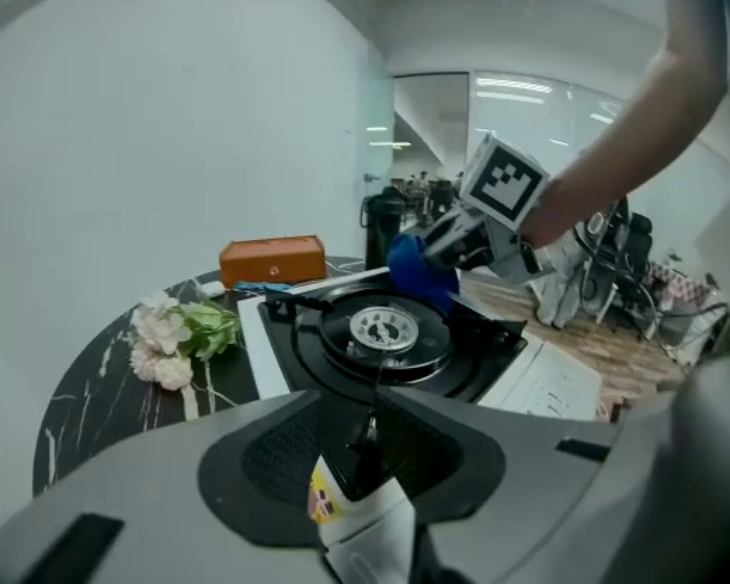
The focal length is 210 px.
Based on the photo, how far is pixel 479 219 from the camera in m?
0.195

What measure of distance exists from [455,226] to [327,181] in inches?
61.60

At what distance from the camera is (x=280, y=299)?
0.754 ft

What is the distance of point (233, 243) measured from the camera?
50.9cm

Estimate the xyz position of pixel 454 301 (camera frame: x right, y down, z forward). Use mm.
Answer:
(114, 12, 264)

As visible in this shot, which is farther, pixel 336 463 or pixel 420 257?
pixel 420 257

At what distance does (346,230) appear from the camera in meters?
1.919

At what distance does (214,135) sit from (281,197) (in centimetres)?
53.0

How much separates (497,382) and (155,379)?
360 millimetres

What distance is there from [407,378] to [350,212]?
1938mm

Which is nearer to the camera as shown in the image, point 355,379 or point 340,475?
point 340,475

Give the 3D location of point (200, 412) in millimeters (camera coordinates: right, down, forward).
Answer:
(-179, 137, 178)

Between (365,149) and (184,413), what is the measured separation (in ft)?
7.603

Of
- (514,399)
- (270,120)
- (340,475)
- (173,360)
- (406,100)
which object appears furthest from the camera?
(406,100)

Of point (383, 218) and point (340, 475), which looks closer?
point (340, 475)

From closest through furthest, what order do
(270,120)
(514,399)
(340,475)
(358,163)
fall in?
(340,475)
(514,399)
(270,120)
(358,163)

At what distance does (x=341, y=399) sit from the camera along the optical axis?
0.144 metres

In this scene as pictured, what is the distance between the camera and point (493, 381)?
0.504ft

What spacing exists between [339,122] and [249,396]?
1960 mm

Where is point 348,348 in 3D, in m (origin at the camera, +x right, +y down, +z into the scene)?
(-0.014, 0.051, 0.185)

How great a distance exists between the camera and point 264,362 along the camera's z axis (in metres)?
0.158

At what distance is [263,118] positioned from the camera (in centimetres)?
86.9

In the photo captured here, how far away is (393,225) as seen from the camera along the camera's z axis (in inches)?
17.31
